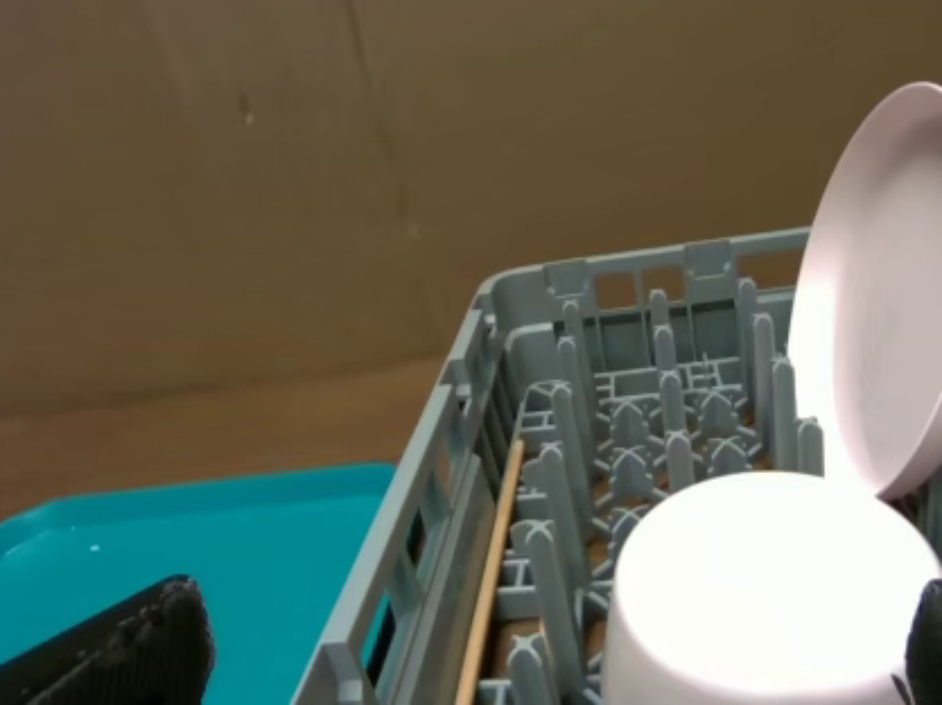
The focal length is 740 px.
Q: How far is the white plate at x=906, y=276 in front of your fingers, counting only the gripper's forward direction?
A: Around 24 cm to go.
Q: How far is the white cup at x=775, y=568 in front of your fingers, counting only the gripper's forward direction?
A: Around 10 cm to go.
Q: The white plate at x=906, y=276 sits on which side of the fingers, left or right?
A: Right.
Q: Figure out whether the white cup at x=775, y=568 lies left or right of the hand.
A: Right, that's it.
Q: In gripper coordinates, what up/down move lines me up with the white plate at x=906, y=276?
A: It's 4 cm down in the gripper's frame.
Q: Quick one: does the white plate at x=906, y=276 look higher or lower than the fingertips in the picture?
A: In the picture, the white plate at x=906, y=276 appears higher than the fingertips.
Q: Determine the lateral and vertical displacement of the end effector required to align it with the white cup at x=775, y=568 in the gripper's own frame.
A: It's 7 cm right and 8 cm down.
